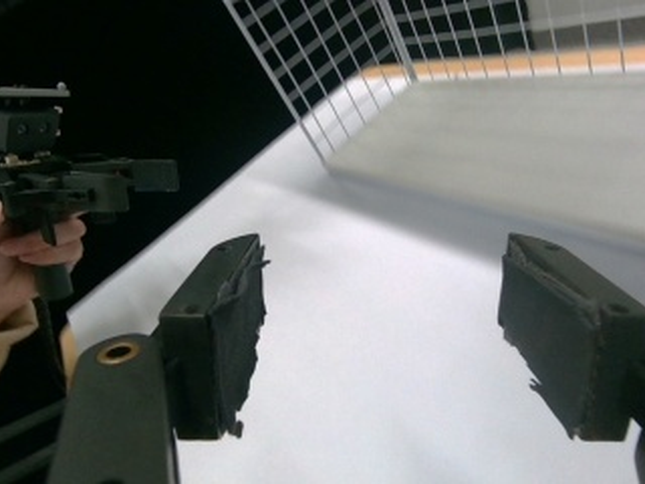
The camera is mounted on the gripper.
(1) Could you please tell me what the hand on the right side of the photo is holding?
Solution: The hand is actually on the left side of the photo, and it is holding a dark device with a handle.
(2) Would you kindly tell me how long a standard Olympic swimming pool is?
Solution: A standard Olympic swimming pool is 50 metres long.
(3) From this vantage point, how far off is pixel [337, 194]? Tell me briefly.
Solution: Pixel [337, 194] sits 433 millimetres from the camera.
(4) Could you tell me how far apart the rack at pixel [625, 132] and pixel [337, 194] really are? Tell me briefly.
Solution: Straight-line distance, the rack at pixel [625, 132] to pixel [337, 194]: 244 millimetres.
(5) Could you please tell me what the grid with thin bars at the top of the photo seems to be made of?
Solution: It seems to be made of metal wire.
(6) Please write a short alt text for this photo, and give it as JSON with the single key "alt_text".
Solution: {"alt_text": "View between two dark gripper jaws over a white surface, with a wire grid at the top and a hand holding a dark device at the left."}
